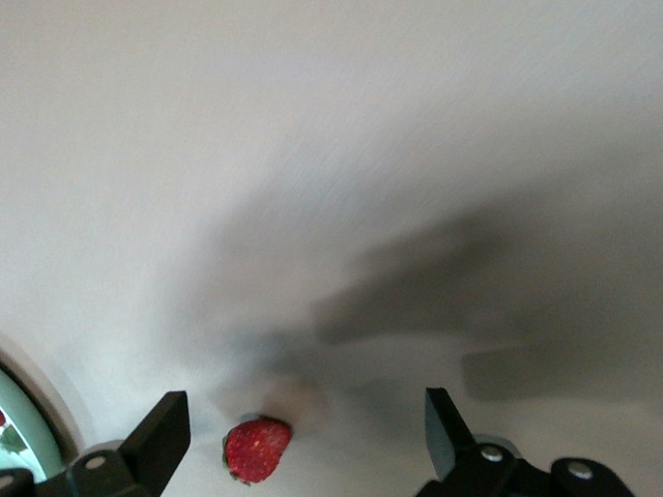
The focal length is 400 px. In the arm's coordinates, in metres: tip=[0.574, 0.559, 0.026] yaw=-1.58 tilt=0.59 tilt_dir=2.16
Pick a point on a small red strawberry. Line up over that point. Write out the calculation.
Small red strawberry: pixel (254, 445)
Where the gripper would land: (337, 358)
Offset right in the image ≈ -0.041 m
Offset up in the image ≈ -0.061 m
Image right, in the arm's axes = (cos(yaw), sin(yaw)) = (cos(-1.58), sin(-1.58)) = (-0.009, -1.000)
Image up, in the arm's axes = (-sin(yaw), cos(yaw)) = (1.000, -0.009)
Move = offset right × image right + offset up × image up = -0.041 × (-0.009, -1.000) + (-0.061) × (1.000, -0.009) = (-0.061, 0.042) m
Goal = tip + move = (0.574, 0.559) + (-0.061, 0.042) = (0.513, 0.601) m
Distance to move = √((-0.061)² + 0.042²) = 0.074 m
Lined up before moving (within 0.02 m)? 0.074 ≥ 0.02, so no
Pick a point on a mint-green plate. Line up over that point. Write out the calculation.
Mint-green plate: pixel (28, 445)
Where the gripper would land: (337, 358)
Offset right in the image ≈ -0.262 m
Offset up in the image ≈ -0.156 m
Image right, in the arm's axes = (cos(yaw), sin(yaw)) = (cos(-1.58), sin(-1.58)) = (-0.009, -1.000)
Image up, in the arm's axes = (-sin(yaw), cos(yaw)) = (1.000, -0.009)
Move = offset right × image right + offset up × image up = -0.262 × (-0.009, -1.000) + (-0.156) × (1.000, -0.009) = (-0.154, 0.263) m
Goal = tip + move = (0.574, 0.559) + (-0.154, 0.263) = (0.420, 0.822) m
Distance to move = √((-0.154)² + 0.263²) = 0.305 m
Lined up before moving (within 0.02 m)? 0.305 ≥ 0.02, so no
